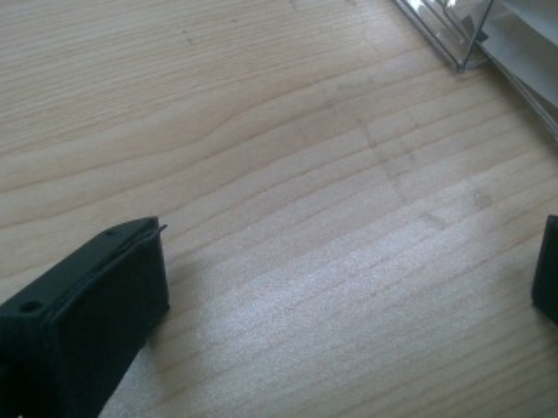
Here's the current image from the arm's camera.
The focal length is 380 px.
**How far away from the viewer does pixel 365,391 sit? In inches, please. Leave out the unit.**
4

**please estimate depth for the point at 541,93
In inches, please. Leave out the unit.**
5

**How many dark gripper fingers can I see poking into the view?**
There are two dark gripper fingers in view.

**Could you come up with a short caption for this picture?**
Gripper over a wooden tabletop

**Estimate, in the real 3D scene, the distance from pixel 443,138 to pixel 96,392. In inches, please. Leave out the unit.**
5

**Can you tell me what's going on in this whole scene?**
The camera looks down at a pale wood-grain surface with some faint smudges and a patch of shine. Dark gripper fingers reach in from the lower left and the right edge. In the upper right corner there is part of a clear, see-through object with something whitish beside it.

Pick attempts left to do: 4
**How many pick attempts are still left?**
4 pick attempts

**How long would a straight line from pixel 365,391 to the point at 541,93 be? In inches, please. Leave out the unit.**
4

